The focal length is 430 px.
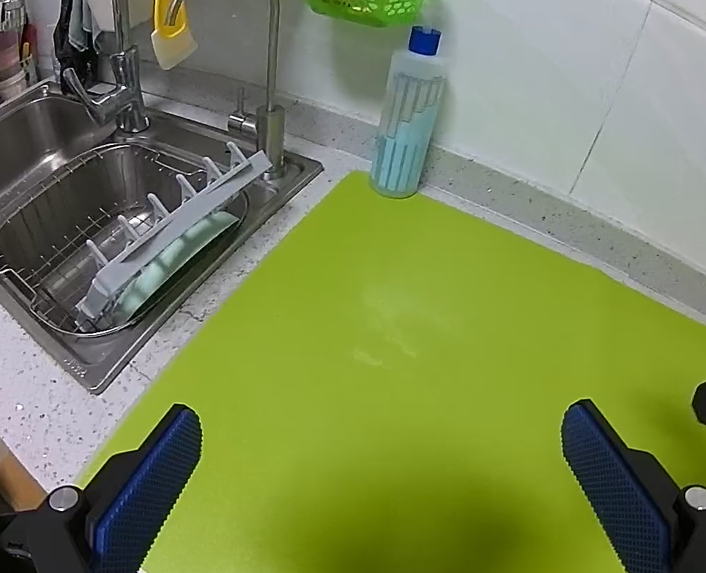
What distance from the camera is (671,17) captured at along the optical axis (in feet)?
0.94

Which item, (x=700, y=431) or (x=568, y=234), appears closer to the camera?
(x=700, y=431)

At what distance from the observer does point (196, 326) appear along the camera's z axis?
14.70 inches

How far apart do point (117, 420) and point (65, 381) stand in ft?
0.22

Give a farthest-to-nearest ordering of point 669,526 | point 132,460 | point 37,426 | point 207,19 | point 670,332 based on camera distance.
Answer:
point 207,19, point 670,332, point 37,426, point 132,460, point 669,526

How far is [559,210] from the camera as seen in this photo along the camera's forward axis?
0.49 meters

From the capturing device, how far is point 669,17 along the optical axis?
288 millimetres

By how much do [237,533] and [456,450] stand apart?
181 millimetres

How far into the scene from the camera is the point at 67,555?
0.165 ft

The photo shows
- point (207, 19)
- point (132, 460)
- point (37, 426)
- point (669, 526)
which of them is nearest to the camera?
point (669, 526)

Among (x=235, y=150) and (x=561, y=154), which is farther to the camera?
(x=561, y=154)

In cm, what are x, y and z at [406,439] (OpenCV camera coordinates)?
(4.1, 12.0, 32.4)

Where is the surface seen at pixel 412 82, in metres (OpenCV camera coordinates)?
(0.061, -0.216, 0.421)

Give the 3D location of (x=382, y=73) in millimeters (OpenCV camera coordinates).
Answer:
(35, -268, 499)

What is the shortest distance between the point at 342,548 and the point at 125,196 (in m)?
0.58

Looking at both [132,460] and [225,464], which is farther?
[225,464]

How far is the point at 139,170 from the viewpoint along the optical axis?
1.890 ft

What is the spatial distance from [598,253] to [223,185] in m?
0.46

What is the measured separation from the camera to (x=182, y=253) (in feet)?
1.19

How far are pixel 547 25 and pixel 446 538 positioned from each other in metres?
0.49

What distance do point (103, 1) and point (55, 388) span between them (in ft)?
1.77

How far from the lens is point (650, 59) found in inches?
12.95

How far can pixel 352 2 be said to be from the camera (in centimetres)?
36.3
